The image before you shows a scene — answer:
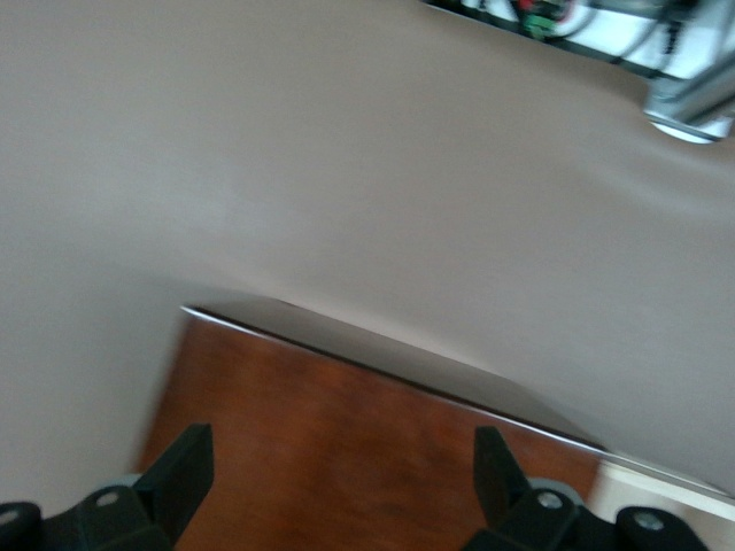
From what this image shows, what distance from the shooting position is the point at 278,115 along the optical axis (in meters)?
0.47

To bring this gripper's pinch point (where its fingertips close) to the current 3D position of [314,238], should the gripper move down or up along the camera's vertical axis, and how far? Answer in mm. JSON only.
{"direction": "up", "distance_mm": 107}

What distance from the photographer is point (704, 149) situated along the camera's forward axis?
461 mm

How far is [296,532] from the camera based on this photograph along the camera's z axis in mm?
250

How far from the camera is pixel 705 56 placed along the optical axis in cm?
41.3

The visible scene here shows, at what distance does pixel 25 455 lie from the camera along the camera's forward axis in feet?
1.53

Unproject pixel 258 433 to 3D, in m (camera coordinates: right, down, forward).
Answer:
(-0.064, 0.087, 0.251)

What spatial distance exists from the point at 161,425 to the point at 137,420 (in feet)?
0.84

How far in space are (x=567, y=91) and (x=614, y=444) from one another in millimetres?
372

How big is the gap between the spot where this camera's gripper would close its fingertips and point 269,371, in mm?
101

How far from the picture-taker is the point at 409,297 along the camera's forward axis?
0.46 m

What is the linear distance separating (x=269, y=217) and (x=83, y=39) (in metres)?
0.28

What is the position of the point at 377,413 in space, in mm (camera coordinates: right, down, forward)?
(3, 75, 250)

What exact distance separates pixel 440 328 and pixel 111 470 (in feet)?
1.24

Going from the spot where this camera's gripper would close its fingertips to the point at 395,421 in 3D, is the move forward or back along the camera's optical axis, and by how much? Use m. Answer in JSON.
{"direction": "forward", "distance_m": 0.086}

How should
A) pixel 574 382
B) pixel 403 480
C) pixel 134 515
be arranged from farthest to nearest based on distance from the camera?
pixel 574 382, pixel 403 480, pixel 134 515

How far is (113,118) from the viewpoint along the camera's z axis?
1.559 ft

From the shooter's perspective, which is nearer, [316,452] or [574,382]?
[316,452]

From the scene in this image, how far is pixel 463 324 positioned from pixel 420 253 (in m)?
0.09

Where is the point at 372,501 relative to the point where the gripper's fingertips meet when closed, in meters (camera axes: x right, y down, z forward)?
(0.011, 0.062, 0.085)

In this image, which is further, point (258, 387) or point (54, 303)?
point (54, 303)

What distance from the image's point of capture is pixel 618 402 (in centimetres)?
45.7

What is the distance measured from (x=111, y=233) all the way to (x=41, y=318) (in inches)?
4.63

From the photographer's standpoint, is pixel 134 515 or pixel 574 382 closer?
pixel 134 515

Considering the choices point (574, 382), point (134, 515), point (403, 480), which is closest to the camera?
point (134, 515)

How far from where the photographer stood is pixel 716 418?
454 mm

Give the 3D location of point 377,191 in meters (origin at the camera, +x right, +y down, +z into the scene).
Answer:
(0.006, -0.094, 0.467)
